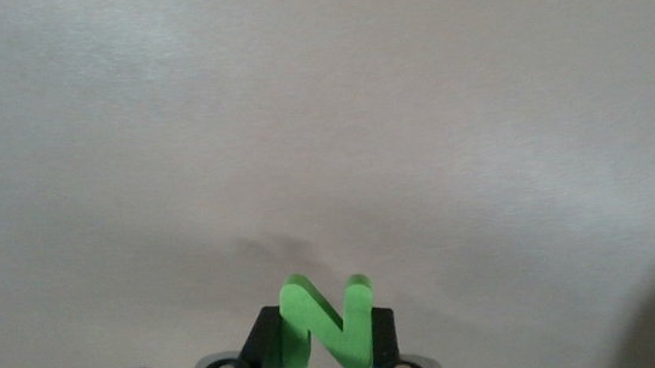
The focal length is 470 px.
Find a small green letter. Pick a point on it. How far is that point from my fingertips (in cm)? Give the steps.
Where the fingertips would meet: at (326, 348), depth: about 16.4 cm
Small green letter: at (307, 314), depth: about 14.7 cm
Ahead = object depth - fingertip depth = 14.7 - 16.4 = -1.7 cm
Right of the fingertips: about -0.5 cm
Down from the fingertips: about -1.7 cm
Distance = sqrt(ahead^2 + right^2 + down^2) = sqrt((-1.7)^2 + (-0.5)^2 + (-1.7)^2) = 2.5 cm
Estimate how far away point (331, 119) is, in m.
0.188
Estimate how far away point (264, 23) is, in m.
0.183
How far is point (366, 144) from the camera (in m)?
0.190
